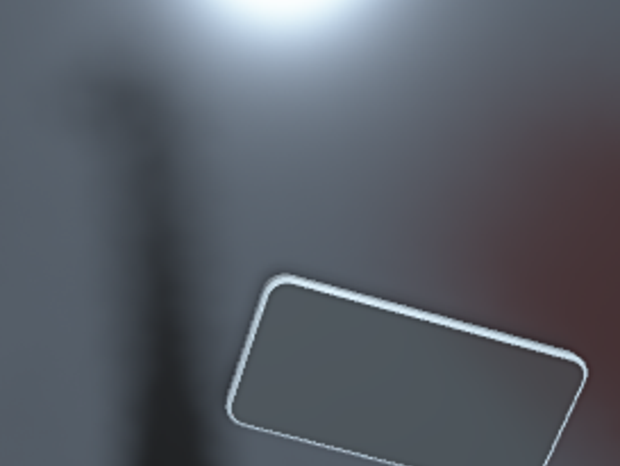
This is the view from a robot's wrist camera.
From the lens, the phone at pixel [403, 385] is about 38.7 centimeters away.
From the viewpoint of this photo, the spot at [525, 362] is 39.3 centimeters away.
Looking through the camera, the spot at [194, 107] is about 35.1 centimeters away.
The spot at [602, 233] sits 39.3 centimeters from the camera.
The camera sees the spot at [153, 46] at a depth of 34.3 centimeters.
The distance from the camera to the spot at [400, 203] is 37.5 centimeters.
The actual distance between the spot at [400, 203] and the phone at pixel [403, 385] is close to 7.9 centimeters.
